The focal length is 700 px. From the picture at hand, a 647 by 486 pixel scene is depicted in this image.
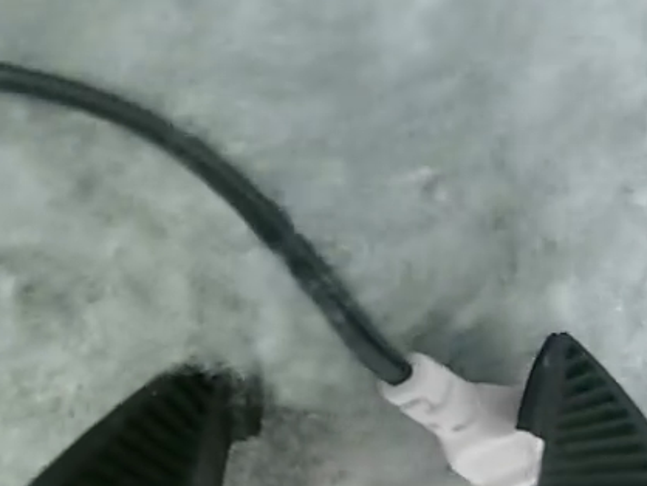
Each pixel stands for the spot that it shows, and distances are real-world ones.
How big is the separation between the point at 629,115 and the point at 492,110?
0.025 metres

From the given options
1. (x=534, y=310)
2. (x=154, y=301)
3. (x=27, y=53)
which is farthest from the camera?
(x=534, y=310)

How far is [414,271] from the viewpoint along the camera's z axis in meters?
0.119

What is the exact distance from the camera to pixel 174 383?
0.113 meters

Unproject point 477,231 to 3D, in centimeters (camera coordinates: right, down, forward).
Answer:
(2.6, -0.2, 11.8)

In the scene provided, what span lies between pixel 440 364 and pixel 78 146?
72 millimetres

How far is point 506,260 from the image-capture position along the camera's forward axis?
0.402ft

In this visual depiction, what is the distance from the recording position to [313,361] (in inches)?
4.80

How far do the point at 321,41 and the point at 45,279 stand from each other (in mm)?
52

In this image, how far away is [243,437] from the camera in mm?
124

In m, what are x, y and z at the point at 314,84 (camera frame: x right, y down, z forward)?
(-0.001, -0.023, 0.099)

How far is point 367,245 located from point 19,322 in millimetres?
54

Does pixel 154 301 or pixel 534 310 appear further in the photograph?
pixel 534 310

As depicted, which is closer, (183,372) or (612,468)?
(612,468)

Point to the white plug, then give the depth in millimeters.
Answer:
(468, 426), 123 millimeters

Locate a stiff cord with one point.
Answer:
(211, 164)

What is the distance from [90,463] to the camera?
0.091m

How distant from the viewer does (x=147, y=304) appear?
0.108m

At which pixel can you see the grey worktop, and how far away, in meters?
(598, 96), 0.112 meters

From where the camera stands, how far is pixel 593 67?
109 mm
